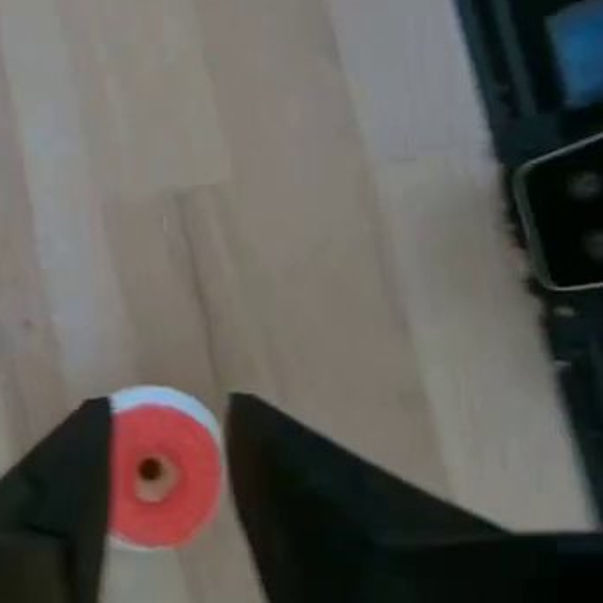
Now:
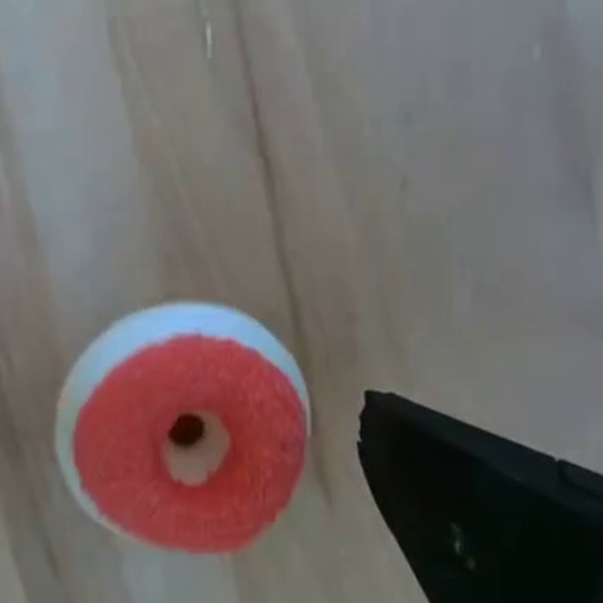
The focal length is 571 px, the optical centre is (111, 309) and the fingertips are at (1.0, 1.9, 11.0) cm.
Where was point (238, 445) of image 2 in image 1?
[183, 476]
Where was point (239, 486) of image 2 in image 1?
[183, 500]
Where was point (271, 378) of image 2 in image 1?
[202, 433]
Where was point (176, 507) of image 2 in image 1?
[145, 517]
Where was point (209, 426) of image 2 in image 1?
[166, 464]
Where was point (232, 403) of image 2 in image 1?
[179, 449]
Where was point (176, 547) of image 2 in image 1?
[145, 545]
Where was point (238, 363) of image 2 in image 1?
[182, 423]
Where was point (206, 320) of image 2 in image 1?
[162, 397]
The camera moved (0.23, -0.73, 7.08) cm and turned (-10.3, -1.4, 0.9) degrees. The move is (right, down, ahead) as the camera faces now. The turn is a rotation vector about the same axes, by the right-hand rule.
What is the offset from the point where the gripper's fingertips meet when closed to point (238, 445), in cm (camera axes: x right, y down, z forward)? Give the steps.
In image 1: (183, 476)
Lens distortion: small
With the camera's turn undone = (183, 476) rotated by (10.3, 1.4, -0.9) degrees = (196, 368)
Parallax in y = 368 - 445 = -77 px
Pixels from centre = 368 - 309 = 59 px
Depth = (focal length * move down - pixels from centre * move ahead) / parallax = (571 * (-0.73) - 59 * 7.08) / (-77) = (-416.83 - 417.72) / (-77) = -834.55 / (-77) = 10.8 cm
Right of the camera = (x - centre x) * depth / focal length = (238 - 111) * 10.8 / 571 = 2.4 cm
Down from the camera = (y - centre y) * depth / focal length = (445 - 309) * 10.8 / 571 = 2.6 cm
Offset = (right, down, depth) - fingertips = (2.4, 2.6, 10.8) - (1.0, 1.9, 11.0) = (1.4, 0.7, -0.2) cm
Between the fingers? yes
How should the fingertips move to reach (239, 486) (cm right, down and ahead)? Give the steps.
In image 1: (183, 500)
Lens distortion: small
With the camera's turn undone = (183, 500) rotated by (10.3, 1.4, -0.9) degrees = (196, 390)
Parallax in y = 390 - 486 = -96 px
Pixels from centre = 390 - 309 = 81 px
Depth = (focal length * move down - pixels from centre * move ahead) / parallax = (571 * (-0.73) - 81 * 7.08) / (-96) = (-416.83 - 573.48) / (-96) = -990.31 / (-96) = 10.3 cm
Right of the camera = (x - centre x) * depth / focal length = (239 - 111) * 10.3 / 571 = 2.3 cm
Down from the camera = (y - centre y) * depth / focal length = (486 - 309) * 10.3 / 571 = 3.2 cm
Offset = (right, down, depth) - fingertips = (2.3, 3.2, 10.3) - (1.0, 1.9, 11.0) = (1.3, 1.3, -0.7) cm
Between the fingers? yes
